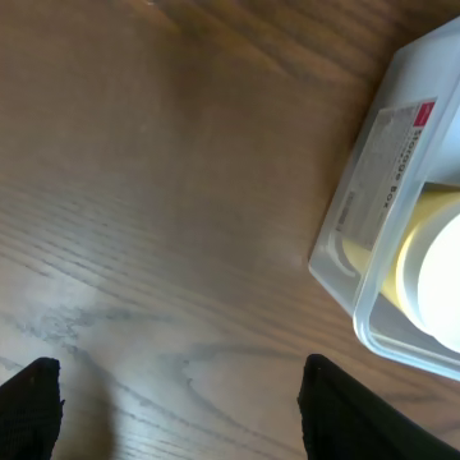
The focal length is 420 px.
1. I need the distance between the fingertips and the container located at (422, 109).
About 19.1 centimeters from the container.
